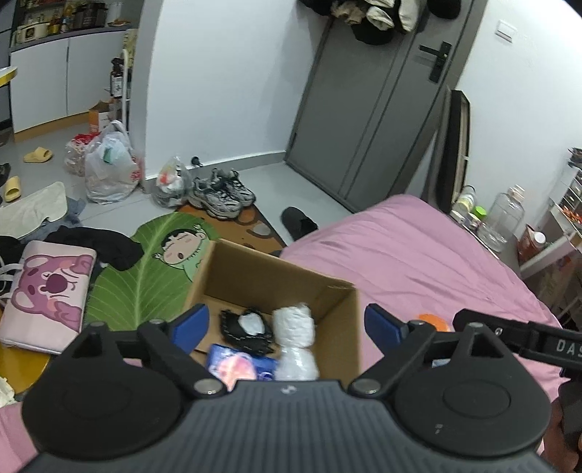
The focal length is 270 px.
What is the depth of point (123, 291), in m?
0.743
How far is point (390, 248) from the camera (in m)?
0.482
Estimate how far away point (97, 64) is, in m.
1.290
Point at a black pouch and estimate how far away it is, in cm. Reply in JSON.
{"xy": [247, 329], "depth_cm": 27.2}
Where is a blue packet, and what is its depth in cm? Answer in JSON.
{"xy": [236, 364], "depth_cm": 23.9}
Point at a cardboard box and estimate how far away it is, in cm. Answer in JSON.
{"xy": [342, 327], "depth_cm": 26.2}
